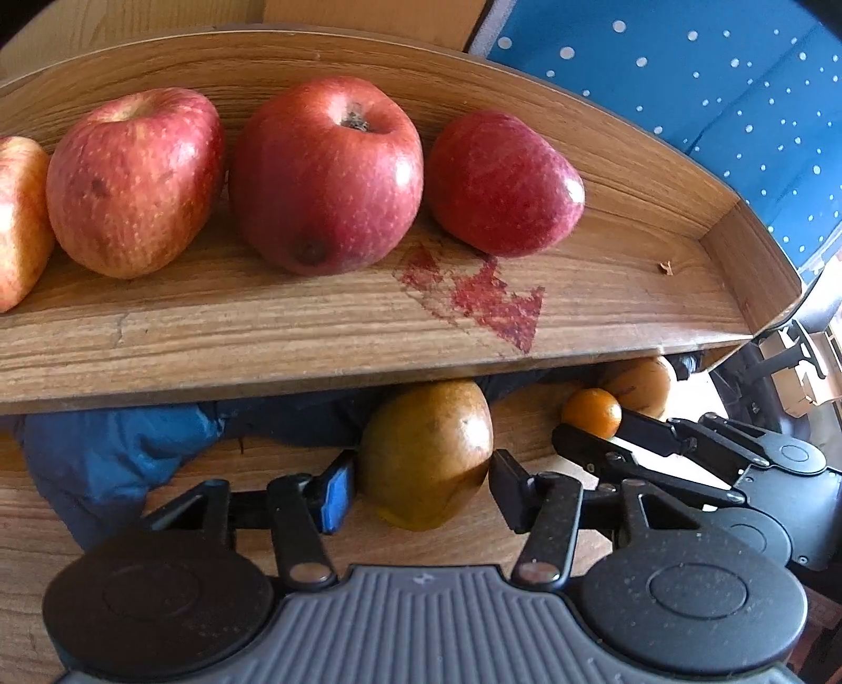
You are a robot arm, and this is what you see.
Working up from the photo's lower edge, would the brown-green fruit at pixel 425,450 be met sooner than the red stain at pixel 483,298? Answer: yes
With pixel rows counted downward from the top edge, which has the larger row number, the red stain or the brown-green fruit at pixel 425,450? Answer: the brown-green fruit
